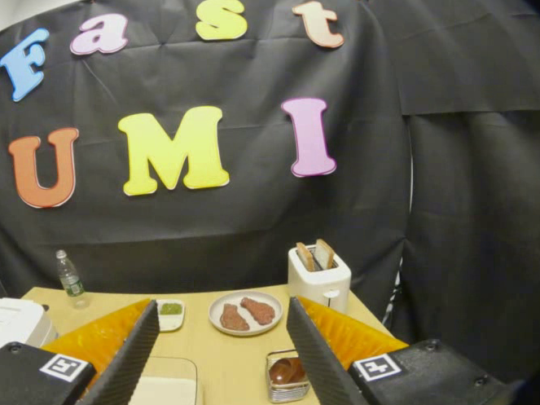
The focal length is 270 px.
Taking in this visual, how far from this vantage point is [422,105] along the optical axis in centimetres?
90.2

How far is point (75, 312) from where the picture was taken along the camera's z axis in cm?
59.6

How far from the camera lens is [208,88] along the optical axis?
2.756 ft

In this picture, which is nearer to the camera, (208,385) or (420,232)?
(208,385)

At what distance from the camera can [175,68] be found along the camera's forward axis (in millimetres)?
787

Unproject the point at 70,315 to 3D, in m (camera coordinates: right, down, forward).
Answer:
(-0.606, 0.418, 0.571)

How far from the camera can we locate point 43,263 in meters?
0.70

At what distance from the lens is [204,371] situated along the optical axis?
0.45 meters

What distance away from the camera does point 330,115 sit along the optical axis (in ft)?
3.10

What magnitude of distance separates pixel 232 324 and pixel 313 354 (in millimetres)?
623

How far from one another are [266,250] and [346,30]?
1.17 m

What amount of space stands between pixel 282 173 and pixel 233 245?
0.34 metres

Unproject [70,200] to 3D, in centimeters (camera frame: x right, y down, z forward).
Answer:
(-69.5, -0.6, 72.8)

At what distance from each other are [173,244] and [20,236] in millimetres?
645

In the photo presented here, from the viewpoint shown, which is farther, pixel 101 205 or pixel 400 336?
pixel 400 336

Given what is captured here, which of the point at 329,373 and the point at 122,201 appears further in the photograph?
the point at 122,201

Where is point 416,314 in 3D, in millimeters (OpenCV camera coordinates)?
(721, 578, 984)

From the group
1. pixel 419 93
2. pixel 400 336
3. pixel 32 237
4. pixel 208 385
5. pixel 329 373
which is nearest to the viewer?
pixel 329 373

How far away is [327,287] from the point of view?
591mm

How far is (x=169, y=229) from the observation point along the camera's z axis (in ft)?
2.78

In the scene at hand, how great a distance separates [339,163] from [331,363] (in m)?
0.98

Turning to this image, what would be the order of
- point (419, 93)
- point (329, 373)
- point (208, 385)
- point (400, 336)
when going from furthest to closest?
point (400, 336), point (419, 93), point (208, 385), point (329, 373)

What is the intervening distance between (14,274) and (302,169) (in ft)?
4.28
